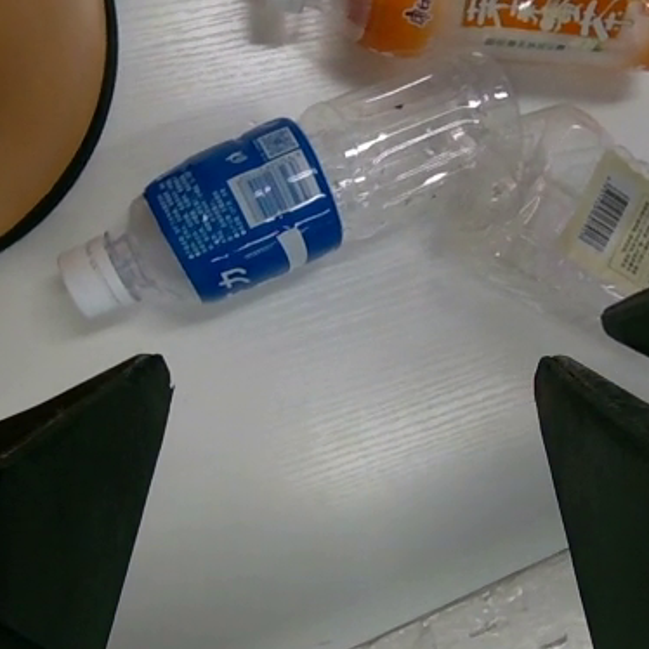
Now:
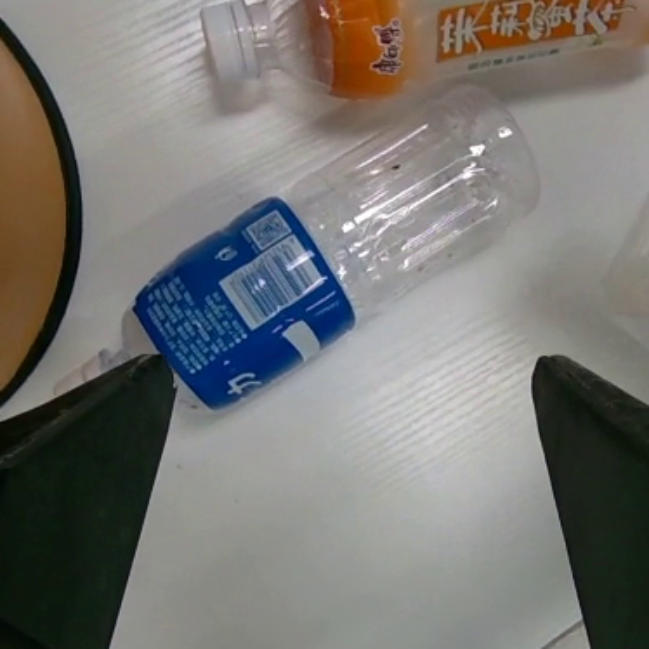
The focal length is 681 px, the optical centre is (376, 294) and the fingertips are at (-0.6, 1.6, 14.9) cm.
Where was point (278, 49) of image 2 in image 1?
out of view
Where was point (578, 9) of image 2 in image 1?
[586, 11]
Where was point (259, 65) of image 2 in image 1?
[304, 0]
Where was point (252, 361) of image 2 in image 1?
[245, 258]
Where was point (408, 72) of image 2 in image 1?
[434, 28]
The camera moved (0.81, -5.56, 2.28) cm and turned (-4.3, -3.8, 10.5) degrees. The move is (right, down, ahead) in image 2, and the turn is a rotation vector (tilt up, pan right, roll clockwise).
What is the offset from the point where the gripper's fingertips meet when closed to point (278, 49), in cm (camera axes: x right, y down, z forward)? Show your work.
Same point in image 1: out of view, so can't triangulate
Depth by eye ≈ 27.1 cm
Right of the camera = (x - centre x) · depth / focal length = (278 - 376) · 27.1 / 681 = -3.9 cm
Down from the camera = (y - centre y) · depth / focal length = (49 - 294) · 27.1 / 681 = -9.7 cm
From the fingertips = (right, down, depth) - fingertips = (-3.9, -9.7, 27.1) - (-0.6, 1.6, 14.9) = (-3.3, -11.3, 12.2) cm
Between the fingers? no
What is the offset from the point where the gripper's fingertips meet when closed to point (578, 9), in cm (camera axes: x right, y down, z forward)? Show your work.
Same point in image 1: (586, 11)
Lens distortion: small
Without the rotation = (586, 11) rotated by (4.3, 3.8, -10.5) degrees = (581, -98)
Shift in y = -98 - 9 = -107 px
Pixels from centre = -98 - 294 = -392 px
Depth = (focal length · move down - pixels from centre · move ahead) / shift = (681 · (-5.56) - (-392) · 2.28) / (-107) = (-3786.36 - (-893.76)) / (-107) = -2892.6 / (-107) = 27.0 cm
Right of the camera = (x - centre x) · depth / focal length = (578 - 376) · 27.0 / 681 = 8.0 cm
Down from the camera = (y - centre y) · depth / focal length = (9 - 294) · 27.0 / 681 = -11.3 cm
From the fingertips = (right, down, depth) - fingertips = (8.0, -11.3, 27.0) - (-0.6, 1.6, 14.9) = (8.6, -12.9, 12.1) cm
Between the fingers? no
